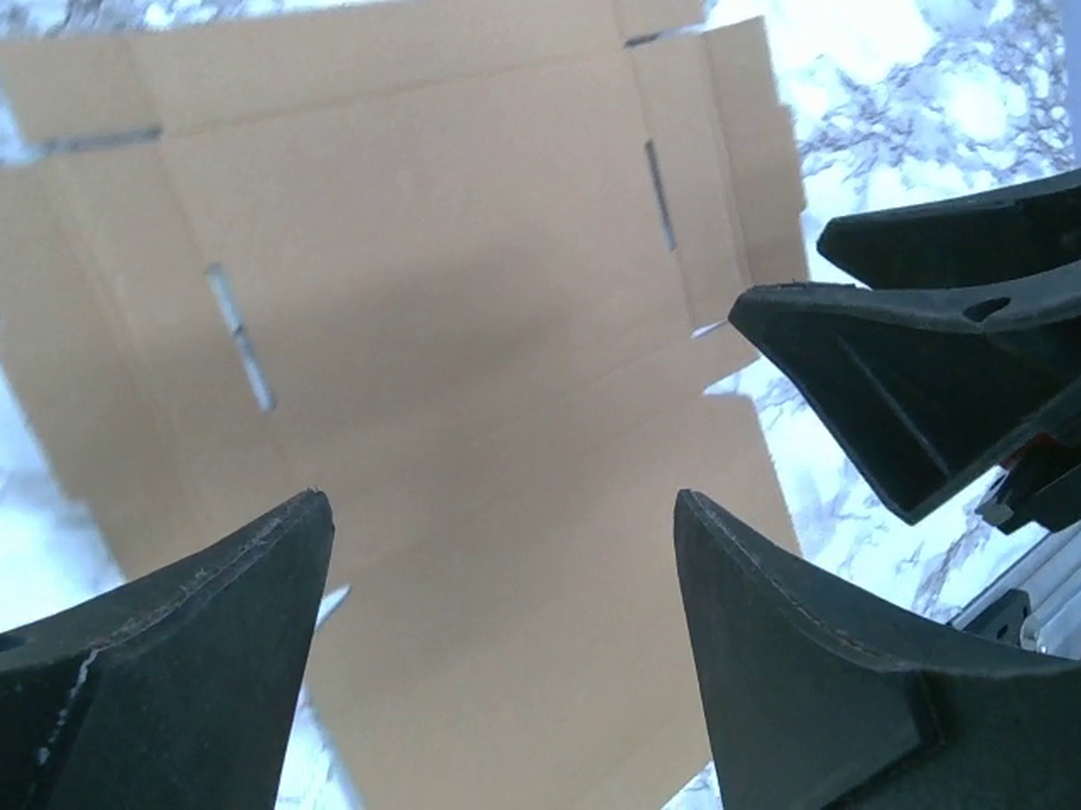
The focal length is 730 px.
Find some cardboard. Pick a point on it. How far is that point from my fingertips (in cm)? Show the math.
Where the fingertips would meet: pixel (499, 506), depth ≈ 14.9 cm
Cardboard: pixel (416, 186), depth ≈ 27.3 cm
Ahead = object depth - fingertip depth = 27.3 - 14.9 = 12.4 cm
Right of the fingertips ≈ -3.7 cm
Down from the fingertips ≈ -10.4 cm
Straight-line distance = sqrt(ahead^2 + right^2 + down^2) = sqrt(12.4^2 + (-3.7)^2 + (-10.4)^2) = 16.6 cm
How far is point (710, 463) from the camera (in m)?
0.36
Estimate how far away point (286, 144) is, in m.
0.25
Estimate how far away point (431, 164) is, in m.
0.28
